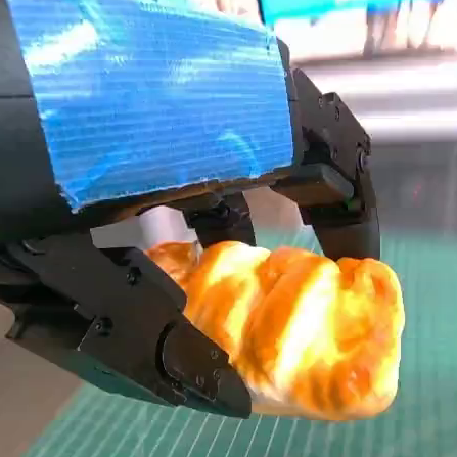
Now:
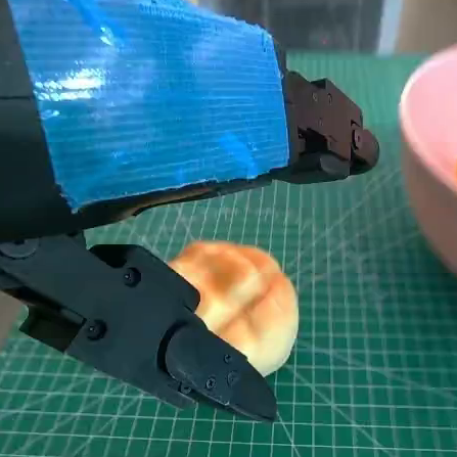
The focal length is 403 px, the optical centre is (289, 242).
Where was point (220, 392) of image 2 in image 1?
on the gripper
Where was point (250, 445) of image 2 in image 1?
out of view
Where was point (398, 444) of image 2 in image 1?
out of view
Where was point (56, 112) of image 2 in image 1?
on the gripper
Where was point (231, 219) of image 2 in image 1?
out of view
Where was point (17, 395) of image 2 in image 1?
out of view
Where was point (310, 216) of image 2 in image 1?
out of view
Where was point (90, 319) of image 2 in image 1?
on the gripper
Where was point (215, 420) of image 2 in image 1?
out of view
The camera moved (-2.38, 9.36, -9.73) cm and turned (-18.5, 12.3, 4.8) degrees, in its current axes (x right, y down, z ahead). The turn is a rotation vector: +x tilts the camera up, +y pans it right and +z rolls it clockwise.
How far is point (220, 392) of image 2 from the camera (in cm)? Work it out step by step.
Same point in image 1: it moves with the camera, so can't triangulate
Estimated depth: about 9.7 cm
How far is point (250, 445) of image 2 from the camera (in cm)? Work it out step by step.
Same point in image 1: out of view, so can't triangulate
Estimated depth: about 18.5 cm
